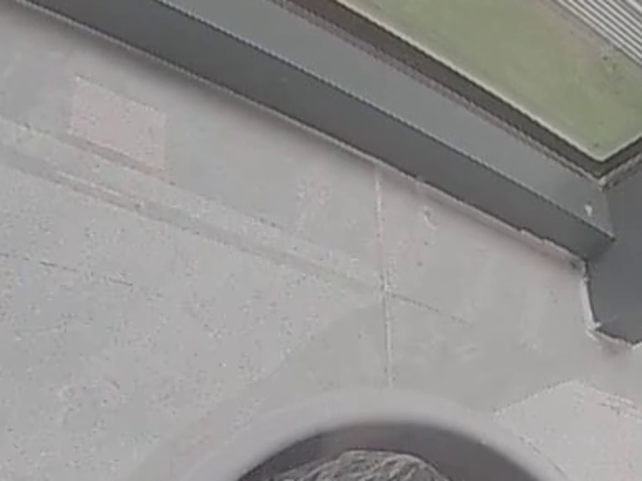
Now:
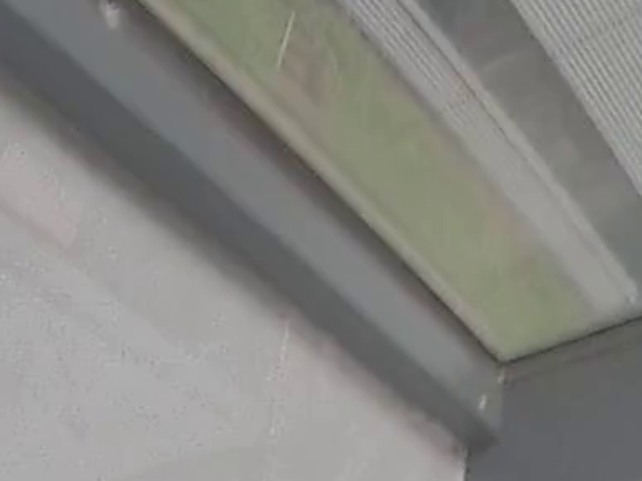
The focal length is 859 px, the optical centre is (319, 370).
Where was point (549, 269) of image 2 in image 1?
[628, 69]
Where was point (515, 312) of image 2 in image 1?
[601, 117]
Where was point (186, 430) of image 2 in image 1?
[303, 300]
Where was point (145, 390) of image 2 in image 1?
[255, 271]
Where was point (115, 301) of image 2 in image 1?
[207, 194]
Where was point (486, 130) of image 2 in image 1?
out of view
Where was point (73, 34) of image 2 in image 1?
out of view
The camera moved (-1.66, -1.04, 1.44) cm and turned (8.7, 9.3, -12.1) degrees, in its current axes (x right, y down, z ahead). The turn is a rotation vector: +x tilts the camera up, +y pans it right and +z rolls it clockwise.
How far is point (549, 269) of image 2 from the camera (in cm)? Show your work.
Same point in image 1: (628, 69)
Lens distortion: too large to triangulate
Estimated depth ≈ 71.6 cm
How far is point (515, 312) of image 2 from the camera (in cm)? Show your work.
Same point in image 1: (601, 117)
Lens distortion: too large to triangulate
Estimated depth ≈ 76.1 cm
